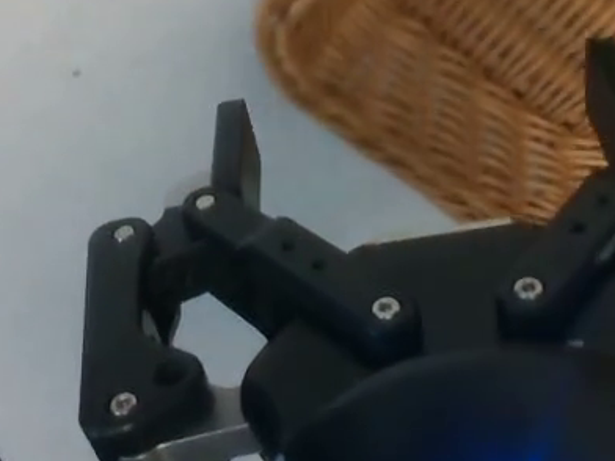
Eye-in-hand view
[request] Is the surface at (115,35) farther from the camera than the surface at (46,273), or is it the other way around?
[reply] surface at (46,273)
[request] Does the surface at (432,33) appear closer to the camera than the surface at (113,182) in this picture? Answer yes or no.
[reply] Yes.
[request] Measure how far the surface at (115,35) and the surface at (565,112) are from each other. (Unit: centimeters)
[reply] 18.4
